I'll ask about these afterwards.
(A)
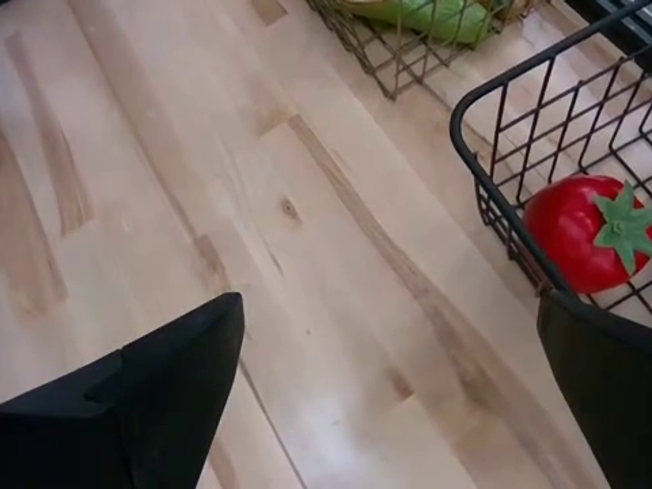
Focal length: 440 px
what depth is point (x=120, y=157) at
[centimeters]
37.2
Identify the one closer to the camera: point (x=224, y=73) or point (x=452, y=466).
point (x=452, y=466)
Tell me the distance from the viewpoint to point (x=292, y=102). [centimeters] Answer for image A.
35.6
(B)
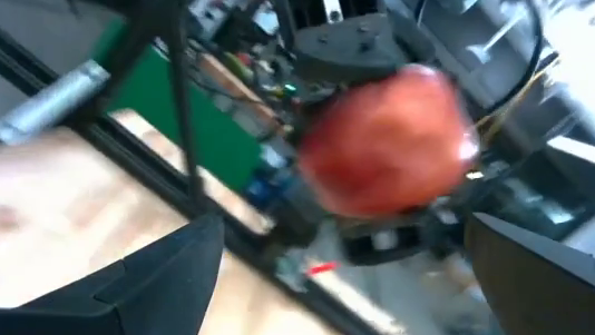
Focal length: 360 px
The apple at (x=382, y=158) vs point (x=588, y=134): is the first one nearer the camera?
Yep.
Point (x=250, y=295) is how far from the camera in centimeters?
55.0
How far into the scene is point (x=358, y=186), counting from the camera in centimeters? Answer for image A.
32.2
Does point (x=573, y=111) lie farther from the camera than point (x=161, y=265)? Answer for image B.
Yep.
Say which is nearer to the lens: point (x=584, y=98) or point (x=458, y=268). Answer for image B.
point (x=584, y=98)
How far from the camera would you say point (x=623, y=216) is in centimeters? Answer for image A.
21.6
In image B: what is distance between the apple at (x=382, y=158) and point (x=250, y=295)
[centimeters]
46.3
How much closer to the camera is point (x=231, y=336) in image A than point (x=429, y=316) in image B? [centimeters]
331.3
